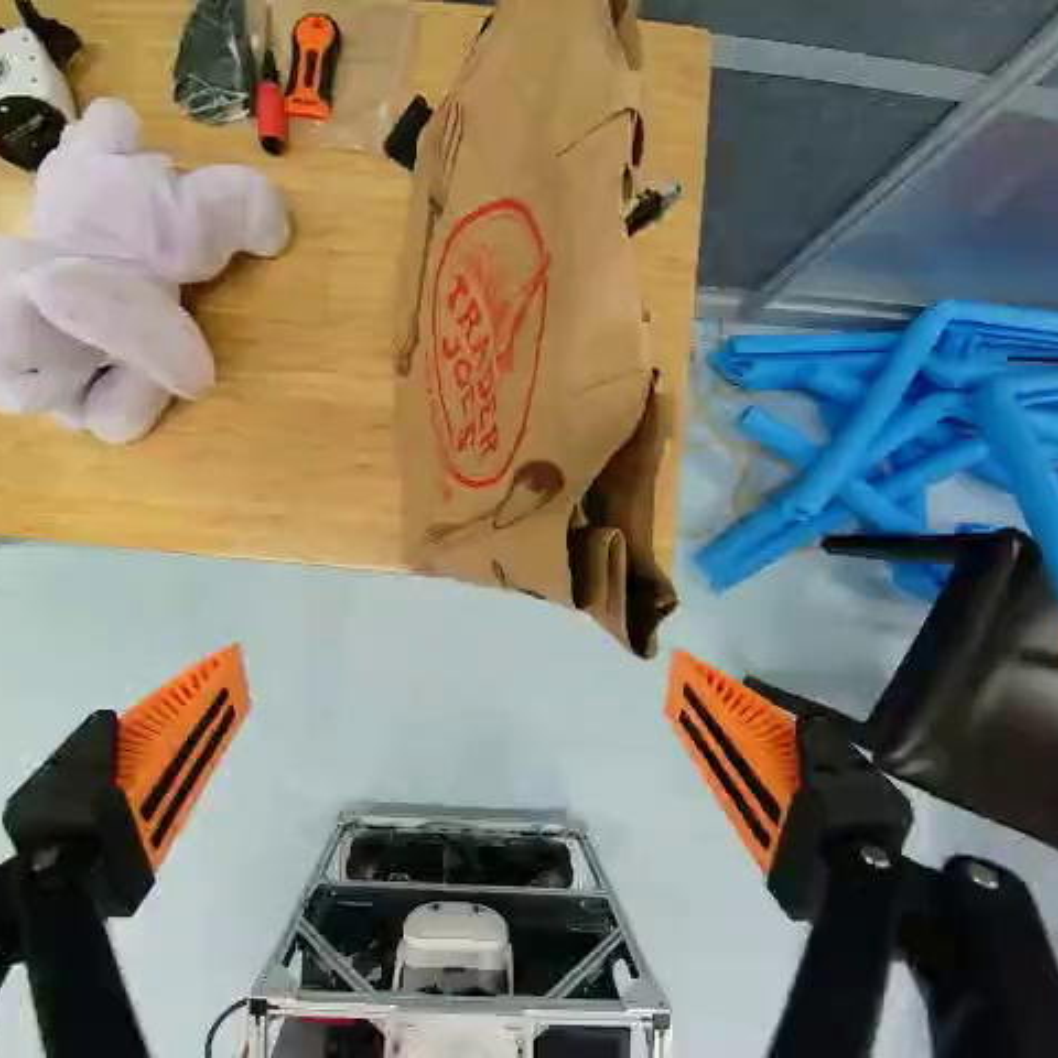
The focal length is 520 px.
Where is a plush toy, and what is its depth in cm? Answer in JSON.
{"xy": [62, 320], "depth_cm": 36.5}
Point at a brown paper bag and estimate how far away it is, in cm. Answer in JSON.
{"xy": [534, 408], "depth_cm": 29.9}
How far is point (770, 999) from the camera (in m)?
1.22
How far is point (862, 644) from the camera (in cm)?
125.9
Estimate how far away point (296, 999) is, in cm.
60.7
